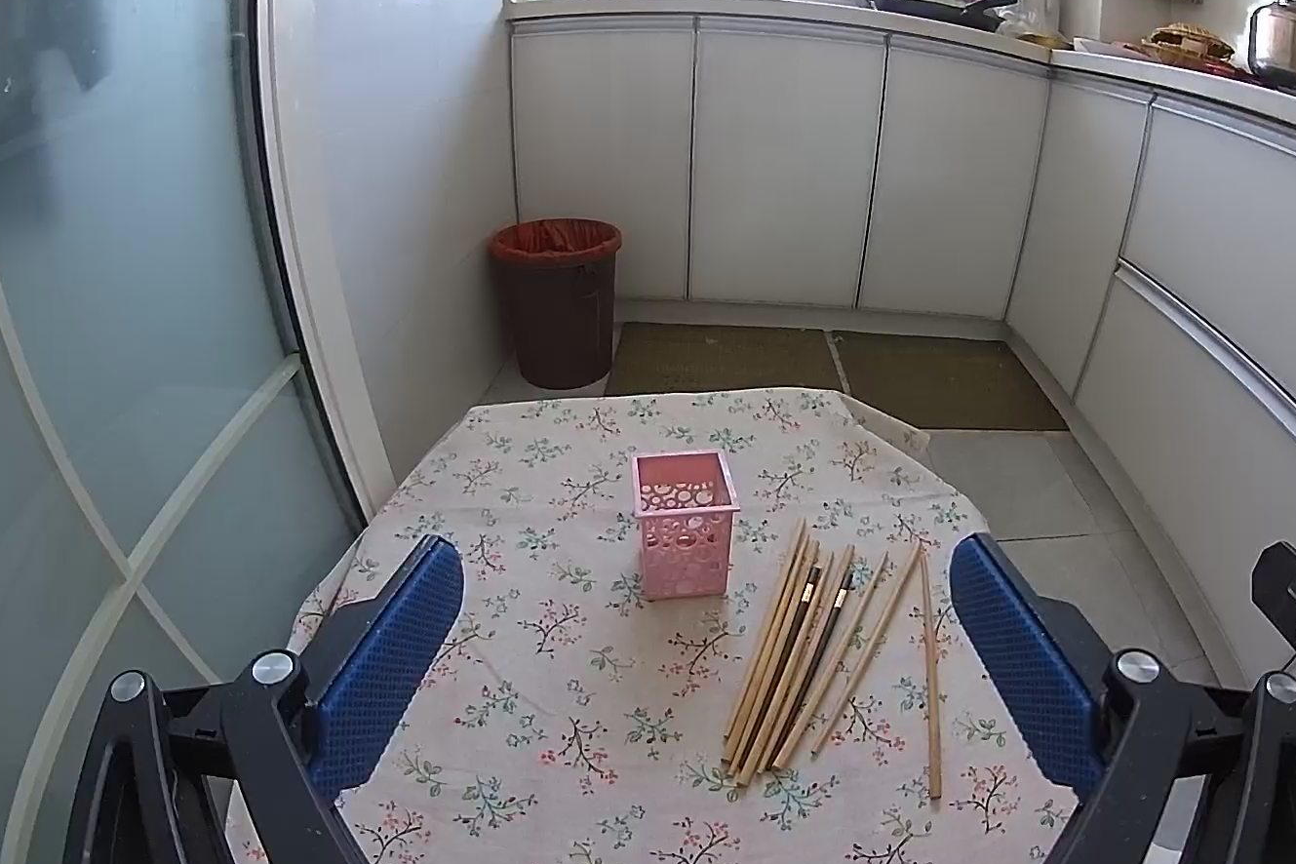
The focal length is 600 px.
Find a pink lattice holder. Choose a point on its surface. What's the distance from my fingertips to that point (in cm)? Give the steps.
Where the fingertips would meet: pixel (709, 532), depth ≈ 13.1 cm
Pink lattice holder: pixel (686, 549), depth ≈ 43.9 cm
Forward = object depth - fingertip depth = 43.9 - 13.1 = 30.8 cm
Right of the fingertips ≈ -1.8 cm
Down from the fingertips ≈ 9.6 cm
Straight-line distance = √(forward² + right² + down²) = √(30.8² + (-1.8)² + 9.6²) = 32.3 cm
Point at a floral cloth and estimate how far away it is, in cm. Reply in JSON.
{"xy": [550, 813], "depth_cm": 30.3}
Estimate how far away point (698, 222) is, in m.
1.301
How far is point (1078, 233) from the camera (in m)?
1.045
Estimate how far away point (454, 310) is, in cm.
100.9
